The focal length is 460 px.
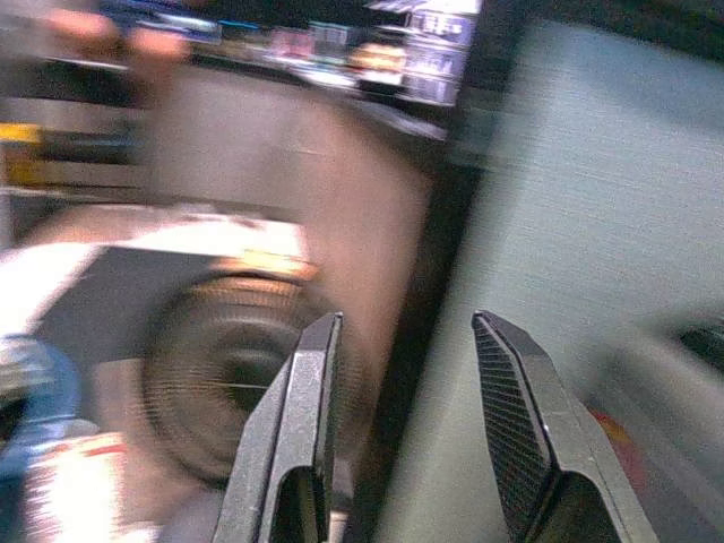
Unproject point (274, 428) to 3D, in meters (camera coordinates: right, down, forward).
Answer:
(-0.014, 0.025, 0.072)

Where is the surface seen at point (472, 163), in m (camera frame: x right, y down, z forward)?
(0.106, -0.102, 0.440)

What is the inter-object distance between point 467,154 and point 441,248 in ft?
0.356

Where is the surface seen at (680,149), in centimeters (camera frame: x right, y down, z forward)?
(27.4, -10.3, 39.0)

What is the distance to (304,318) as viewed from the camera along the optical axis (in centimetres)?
67.0

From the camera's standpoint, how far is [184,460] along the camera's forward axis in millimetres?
674

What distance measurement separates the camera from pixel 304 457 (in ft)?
0.226

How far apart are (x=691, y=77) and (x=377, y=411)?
1.688ft

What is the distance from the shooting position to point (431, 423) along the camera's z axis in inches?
21.45

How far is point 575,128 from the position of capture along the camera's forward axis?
37.7 centimetres

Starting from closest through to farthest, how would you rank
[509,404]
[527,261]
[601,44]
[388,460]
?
[509,404] → [601,44] → [527,261] → [388,460]

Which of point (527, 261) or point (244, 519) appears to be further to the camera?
point (527, 261)

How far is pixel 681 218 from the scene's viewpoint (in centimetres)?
42.5

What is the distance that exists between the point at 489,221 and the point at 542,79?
0.134 metres

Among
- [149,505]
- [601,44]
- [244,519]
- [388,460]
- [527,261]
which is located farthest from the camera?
[149,505]

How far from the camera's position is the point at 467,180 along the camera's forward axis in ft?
1.481

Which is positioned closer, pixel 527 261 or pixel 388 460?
pixel 527 261

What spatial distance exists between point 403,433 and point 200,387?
0.302m

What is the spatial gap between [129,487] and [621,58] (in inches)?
37.54

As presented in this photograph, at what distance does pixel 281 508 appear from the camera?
0.067m

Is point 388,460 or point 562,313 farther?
point 388,460

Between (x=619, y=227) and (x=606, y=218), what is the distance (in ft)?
0.057

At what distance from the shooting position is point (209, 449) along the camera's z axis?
67.4 centimetres
